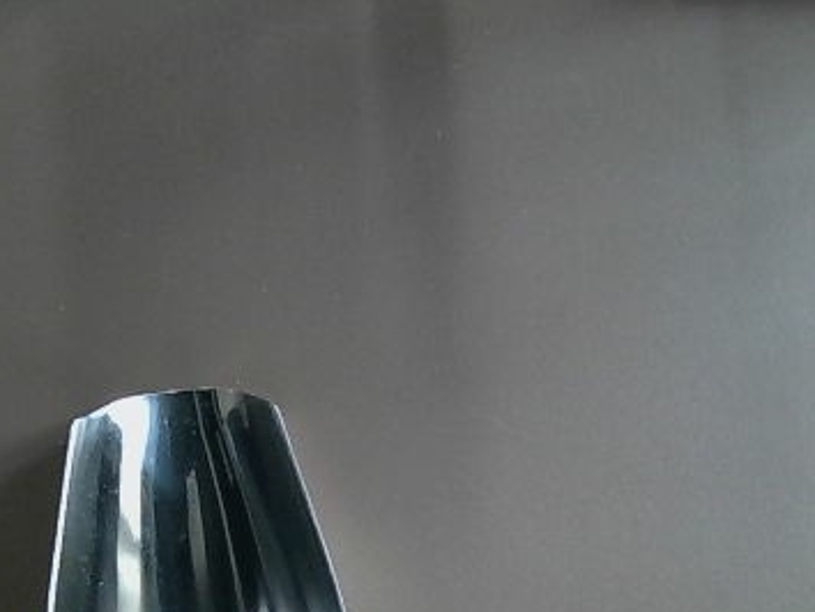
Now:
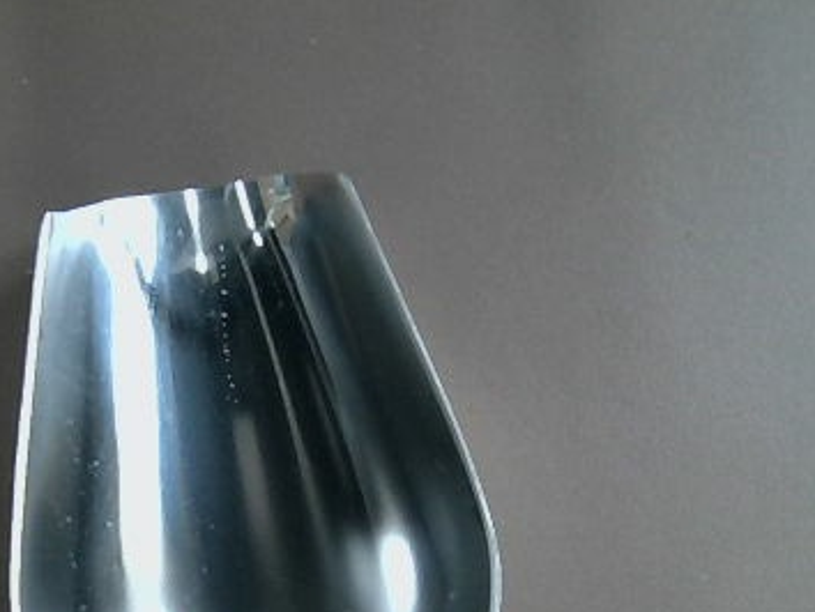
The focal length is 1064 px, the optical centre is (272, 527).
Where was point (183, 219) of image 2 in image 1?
[166, 413]
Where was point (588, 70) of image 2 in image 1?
[453, 319]
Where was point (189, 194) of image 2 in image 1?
[172, 395]
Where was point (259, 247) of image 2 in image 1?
[216, 436]
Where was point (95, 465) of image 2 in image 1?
[101, 585]
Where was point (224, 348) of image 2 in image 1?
[191, 506]
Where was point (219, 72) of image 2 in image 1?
[197, 308]
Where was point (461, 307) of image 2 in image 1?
[356, 481]
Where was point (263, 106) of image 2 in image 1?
[226, 334]
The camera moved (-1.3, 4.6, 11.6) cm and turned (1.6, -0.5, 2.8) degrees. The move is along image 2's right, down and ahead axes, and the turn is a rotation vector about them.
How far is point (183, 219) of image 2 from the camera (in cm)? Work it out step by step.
Match in image 1: (166, 413)
Lens distortion: small
With the camera's turn undone = (166, 413) rotated by (-1.6, 0.5, -2.8) degrees = (171, 448)
Parallax in y = 448 - 219 = 229 px
Pixels from centre = 448 - 527 = -79 px
Depth = (focal length × move down - pixels from centre × move ahead) / parallax = (1064 × 4.6 - (-79) × 11.6) / 229 = (4894.4 - (-916.4)) / 229 = 5810.8 / 229 = 25.4 cm
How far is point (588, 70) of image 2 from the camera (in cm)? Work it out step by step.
Match in image 1: (453, 319)
Lens distortion: small
With the camera's turn undone = (453, 319) rotated by (-1.6, 0.5, -2.8) degrees = (452, 341)
Parallax in y = 341 - 70 = 271 px
Pixels from centre = 341 - 527 = -186 px
Depth = (focal length × move down - pixels from centre × move ahead) / parallax = (1064 × 4.6 - (-186) × 11.6) / 271 = (4894.4 - (-2157.6)) / 271 = 7052 / 271 = 26.0 cm
